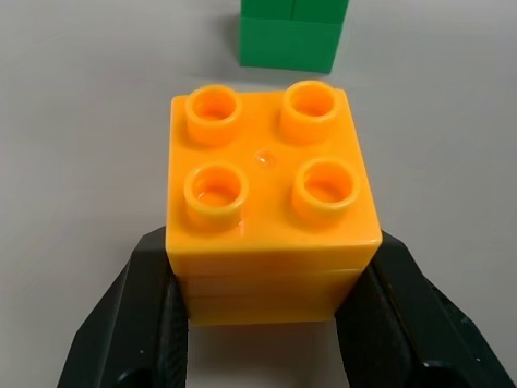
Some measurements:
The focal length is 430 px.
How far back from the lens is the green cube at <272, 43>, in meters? 0.137 m
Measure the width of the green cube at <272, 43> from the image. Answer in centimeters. 1.6 cm
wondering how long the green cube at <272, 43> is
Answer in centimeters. 3.0 cm
